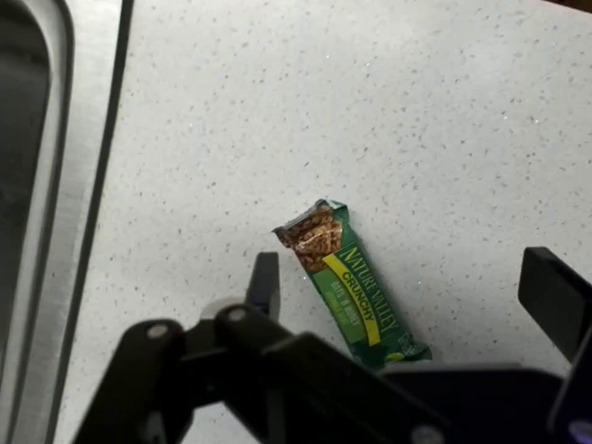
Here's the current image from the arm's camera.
How much distance separates the camera from the bar seen at <351, 287>, in cm? No need to be exact.
Answer:
29
What's the distance from my viewpoint to pixel <446, 113>, in cm? No need to be exact.
Answer:
28
please estimate depth for pixel <217, 266>
In cm, please. No need to be exact.
Answer:
31
what is distance of pixel <372, 361> to the camera
In cm, please. No need to be exact.
Answer:
29
Measure how far the bar seen at <351, 287> and pixel <378, 263> are from each other. In cm, please. No need to be exact.
Answer:
3
From this vantage point, how far off is pixel <378, 263>, in cm? No need to be exact.
Answer:
30
